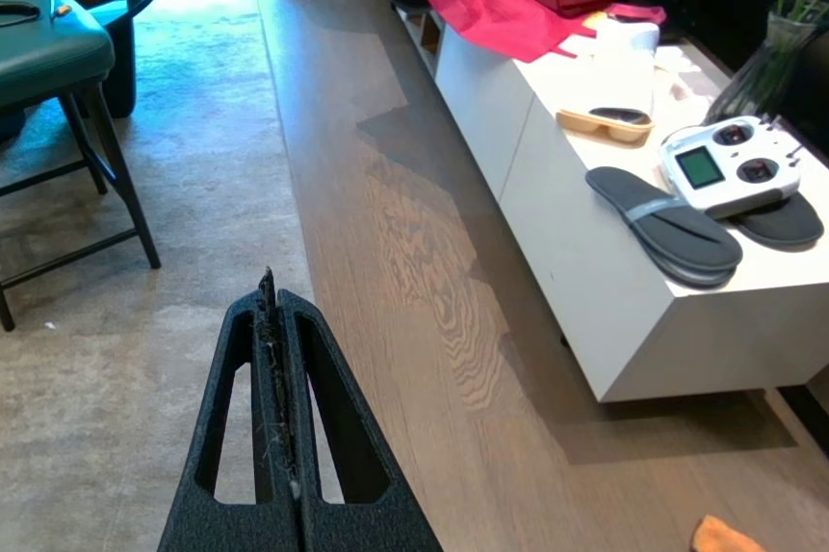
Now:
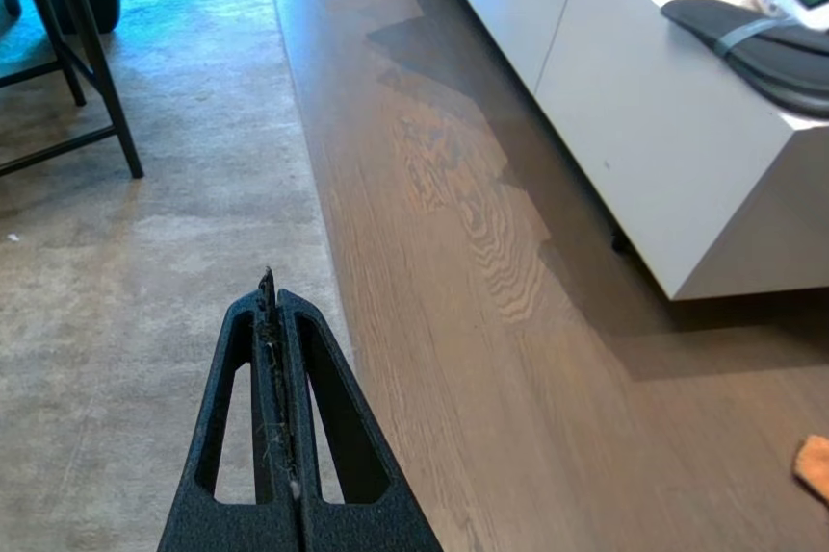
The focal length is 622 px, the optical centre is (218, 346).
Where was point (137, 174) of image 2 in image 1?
[155, 264]
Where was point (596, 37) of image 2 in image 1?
[543, 173]
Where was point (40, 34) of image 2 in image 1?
[62, 118]
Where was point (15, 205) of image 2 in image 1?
[50, 293]
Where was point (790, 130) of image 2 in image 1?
[671, 296]
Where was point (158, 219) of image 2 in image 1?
[174, 309]
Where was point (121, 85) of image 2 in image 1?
[138, 173]
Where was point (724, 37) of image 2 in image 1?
[628, 212]
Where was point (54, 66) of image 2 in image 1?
[81, 166]
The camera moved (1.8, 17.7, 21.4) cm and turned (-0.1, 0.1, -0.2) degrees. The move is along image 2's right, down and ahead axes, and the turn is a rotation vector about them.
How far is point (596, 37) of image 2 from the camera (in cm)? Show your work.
Match in image 1: (543, 173)
Lens distortion: small
With the camera's turn undone = (543, 173) rotated by (0.1, -0.1, 0.2) degrees = (542, 173)
Shift in y = 173 - 37 = 136 px
Pixels from centre = 173 - 346 = -173 px
Depth = (focal length * move down - pixels from centre * move ahead) / shift = (622 * 17.7 - (-173) * 21.4) / 136 = (11009.4 - (-3702.2)) / 136 = 14711.6 / 136 = 108.2 cm
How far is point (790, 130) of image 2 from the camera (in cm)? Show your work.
Match in image 1: (671, 296)
Lens distortion: small
With the camera's turn undone = (671, 296) rotated by (0.1, -0.1, 0.2) degrees = (670, 297)
Shift in y = 297 - 130 = 167 px
Pixels from centre = 297 - 346 = -49 px
Depth = (focal length * move down - pixels from centre * move ahead) / shift = (622 * 17.7 - (-49) * 21.4) / 167 = (11009.4 - (-1048.6)) / 167 = 12058 / 167 = 72.2 cm
